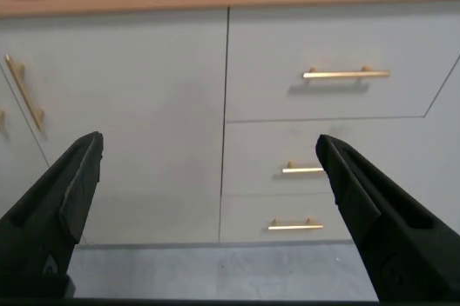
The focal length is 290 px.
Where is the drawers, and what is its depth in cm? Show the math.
Position in the image: (279, 45)
Edges: (228, 64), (457, 59)
Apparent size = √((457 - 228)² + (64 - 59)²) = 229 px
Actual size ≈ 36.4 cm
Depth = focal length × actual size / apparent size = 290 × 36.4 / 229 = 46.1 cm
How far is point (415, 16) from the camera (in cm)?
40.6
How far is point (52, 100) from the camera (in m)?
0.49
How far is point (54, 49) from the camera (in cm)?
43.3
